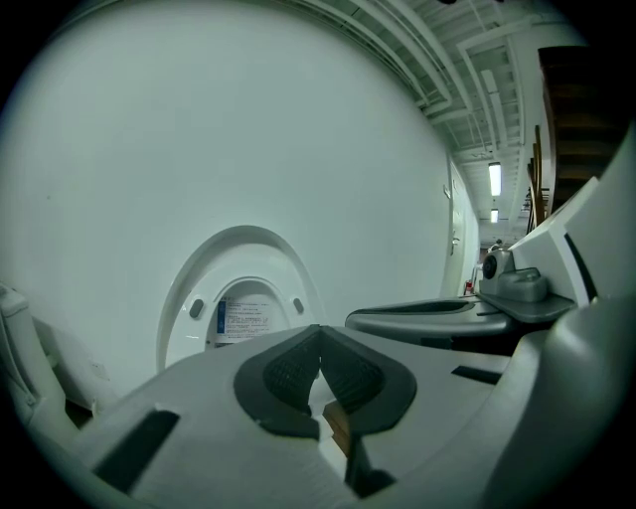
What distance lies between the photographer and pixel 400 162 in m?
0.787

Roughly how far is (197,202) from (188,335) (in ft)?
1.069

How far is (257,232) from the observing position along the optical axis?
0.373 metres

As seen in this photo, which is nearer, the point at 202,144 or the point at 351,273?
the point at 202,144

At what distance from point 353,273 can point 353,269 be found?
1.7cm

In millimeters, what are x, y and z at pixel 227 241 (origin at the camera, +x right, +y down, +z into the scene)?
(-225, -28, 338)

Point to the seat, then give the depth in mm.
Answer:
(192, 289), 279 mm

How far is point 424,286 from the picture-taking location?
1069mm

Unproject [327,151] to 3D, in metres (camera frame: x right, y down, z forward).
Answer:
(0.036, -0.387, 0.512)

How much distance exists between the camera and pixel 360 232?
0.615 m

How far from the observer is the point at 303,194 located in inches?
18.52

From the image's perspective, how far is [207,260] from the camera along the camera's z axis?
1.016ft

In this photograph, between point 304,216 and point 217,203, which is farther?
point 304,216

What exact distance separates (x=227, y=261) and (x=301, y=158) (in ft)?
1.316

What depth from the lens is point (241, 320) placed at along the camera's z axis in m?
0.334

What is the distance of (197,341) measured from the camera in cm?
26.4

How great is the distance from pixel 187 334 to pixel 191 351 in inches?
1.71

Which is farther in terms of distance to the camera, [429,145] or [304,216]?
[429,145]
